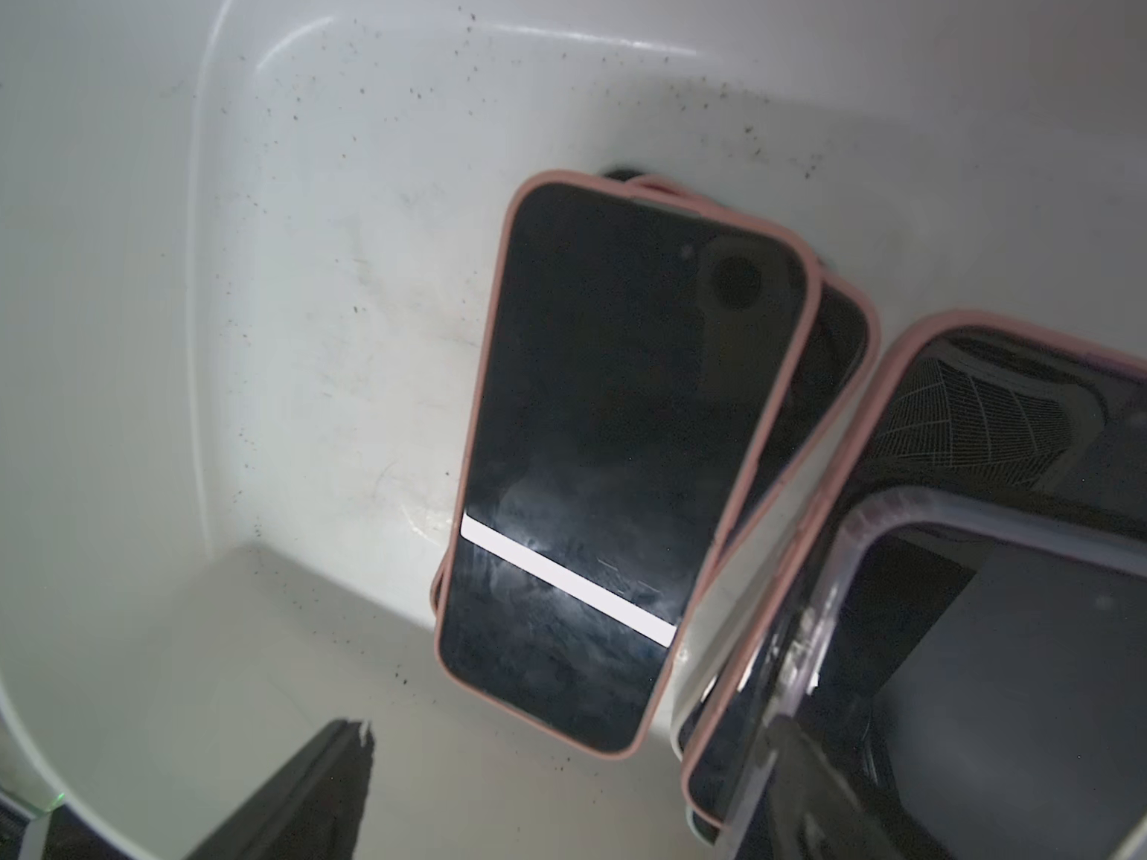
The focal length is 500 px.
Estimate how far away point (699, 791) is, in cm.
15.2
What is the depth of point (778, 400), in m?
0.112
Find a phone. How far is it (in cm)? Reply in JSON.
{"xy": [653, 297], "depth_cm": 11.3}
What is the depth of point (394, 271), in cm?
16.4
